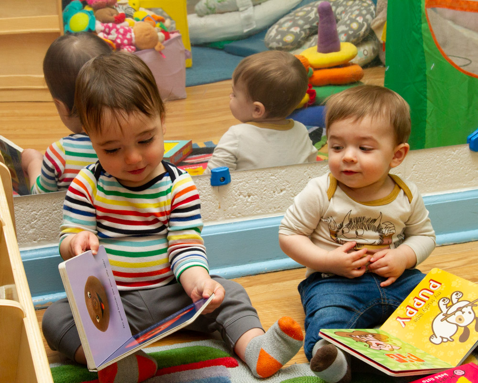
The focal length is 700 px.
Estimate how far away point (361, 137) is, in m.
1.33
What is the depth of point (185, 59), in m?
1.45
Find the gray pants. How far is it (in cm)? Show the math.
Pixel: (156, 311)
Edges: (41, 325), (254, 308)
Span in pixels = √((254 − 41)² + (325 − 308)²) = 214 px
Physical span ≈ 41.1 cm
Depth = focal length × physical span ÷ span in pixels = 700 × 41.1 ÷ 214 = 134.4 cm
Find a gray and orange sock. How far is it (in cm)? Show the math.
Pixel: (274, 347)
Edges: (251, 370), (298, 323)
Span in pixels = √((298 − 251)² + (370 − 323)²) = 66 px
Physical span ≈ 12.0 cm
Depth = focal length × physical span ÷ span in pixels = 700 × 12.0 ÷ 66 = 127.3 cm
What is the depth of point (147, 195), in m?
1.34
